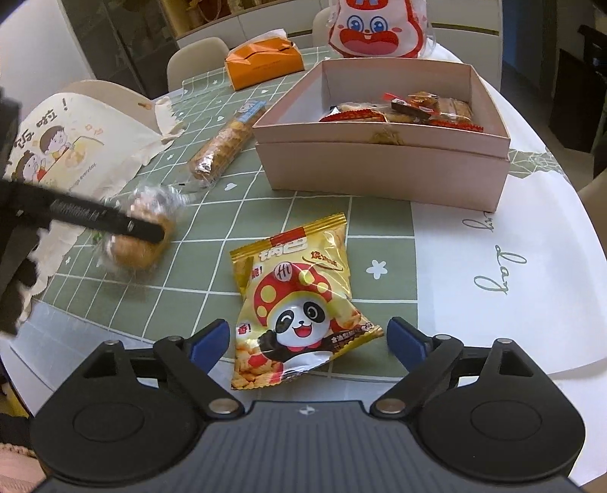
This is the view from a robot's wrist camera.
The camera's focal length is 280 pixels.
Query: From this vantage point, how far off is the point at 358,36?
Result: I'd say 42.5 cm.
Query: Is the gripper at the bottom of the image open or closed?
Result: The gripper is open.
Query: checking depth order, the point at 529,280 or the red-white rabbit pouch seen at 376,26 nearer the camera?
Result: The point at 529,280 is the nearer one.
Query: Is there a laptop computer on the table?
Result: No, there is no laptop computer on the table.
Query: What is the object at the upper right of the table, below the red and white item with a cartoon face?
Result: It is an open pink box containing packaged items.
